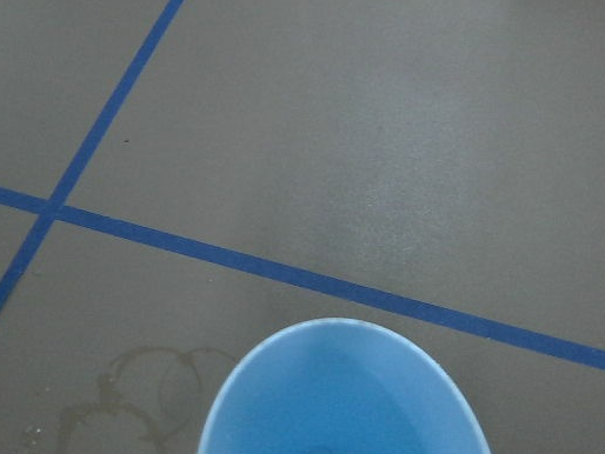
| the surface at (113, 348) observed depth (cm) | 27.5 |
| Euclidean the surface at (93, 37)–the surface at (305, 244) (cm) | 21.4 |
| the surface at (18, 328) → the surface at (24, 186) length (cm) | 8.7 |
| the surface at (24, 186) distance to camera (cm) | 31.6 |
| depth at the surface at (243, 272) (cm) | 29.6 |
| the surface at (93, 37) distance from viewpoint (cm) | 37.1 |
